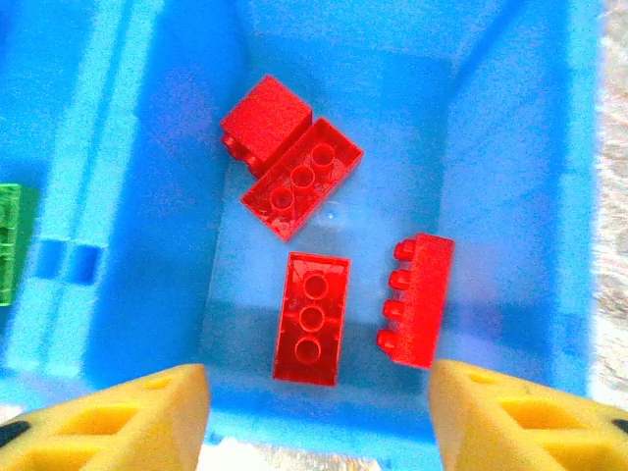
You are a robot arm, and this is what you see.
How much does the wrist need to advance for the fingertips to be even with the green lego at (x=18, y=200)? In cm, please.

12.2

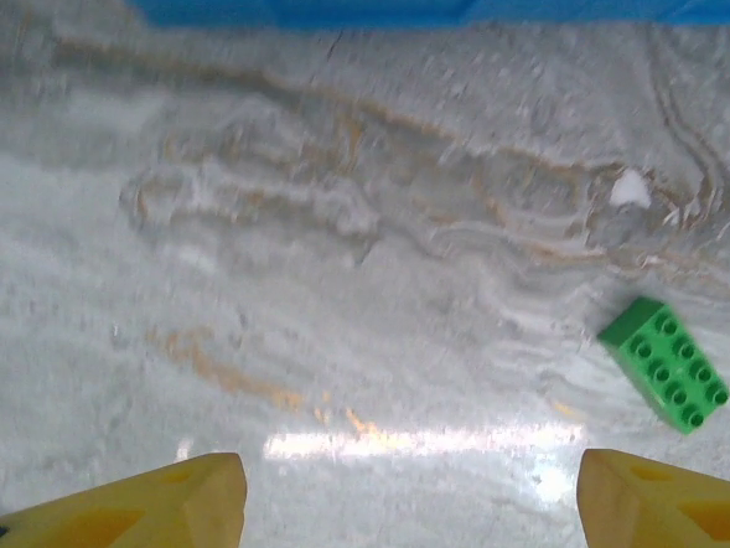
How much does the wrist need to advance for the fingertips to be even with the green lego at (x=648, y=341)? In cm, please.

12.5

